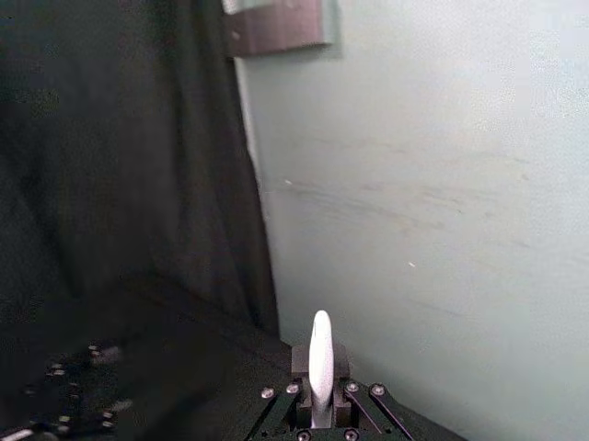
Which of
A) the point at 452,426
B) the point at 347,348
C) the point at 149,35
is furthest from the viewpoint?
the point at 347,348

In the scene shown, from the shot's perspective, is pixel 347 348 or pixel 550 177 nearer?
pixel 550 177

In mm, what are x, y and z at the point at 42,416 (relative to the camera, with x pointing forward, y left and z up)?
(396, 276, -216)

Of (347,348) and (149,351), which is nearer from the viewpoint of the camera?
(149,351)

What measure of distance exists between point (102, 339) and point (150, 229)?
0.297m

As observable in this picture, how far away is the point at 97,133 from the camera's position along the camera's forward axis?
76.1 centimetres

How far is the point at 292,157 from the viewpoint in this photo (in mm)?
865

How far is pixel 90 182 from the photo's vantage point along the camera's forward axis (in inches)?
30.91

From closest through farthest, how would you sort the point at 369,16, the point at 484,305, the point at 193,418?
the point at 193,418 → the point at 369,16 → the point at 484,305

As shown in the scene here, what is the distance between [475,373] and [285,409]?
0.784 m

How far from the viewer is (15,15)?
62.7 cm

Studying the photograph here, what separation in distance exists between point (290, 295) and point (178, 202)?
1.352 ft

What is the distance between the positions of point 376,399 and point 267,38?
754mm

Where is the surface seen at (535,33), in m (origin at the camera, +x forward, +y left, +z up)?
(0.498, -0.335, 0.261)

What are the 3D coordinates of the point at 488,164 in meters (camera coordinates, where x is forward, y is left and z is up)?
(0.596, -0.321, 0.093)

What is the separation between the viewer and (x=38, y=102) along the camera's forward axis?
2.238ft

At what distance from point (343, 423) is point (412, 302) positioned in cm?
70.9

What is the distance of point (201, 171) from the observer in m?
0.902

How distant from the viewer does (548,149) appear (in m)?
0.535

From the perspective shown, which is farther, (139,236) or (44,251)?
(139,236)

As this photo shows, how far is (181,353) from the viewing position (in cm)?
63.2

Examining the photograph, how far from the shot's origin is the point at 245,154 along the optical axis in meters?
0.906

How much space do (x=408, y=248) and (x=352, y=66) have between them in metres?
0.377
